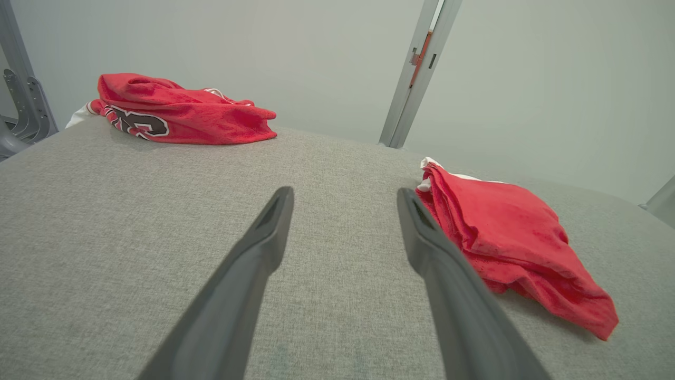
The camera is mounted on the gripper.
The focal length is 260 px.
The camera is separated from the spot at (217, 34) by 59.5cm.
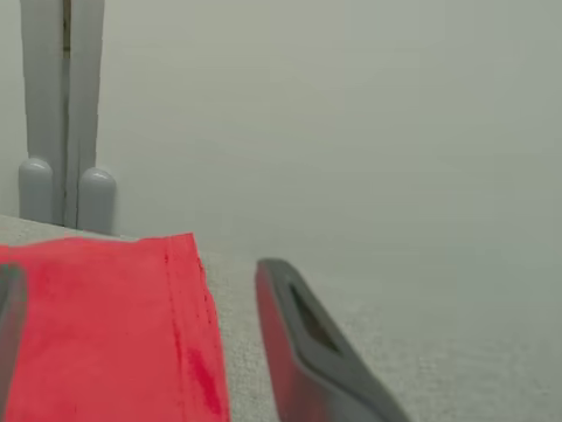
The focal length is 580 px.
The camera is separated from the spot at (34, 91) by 53.1cm.
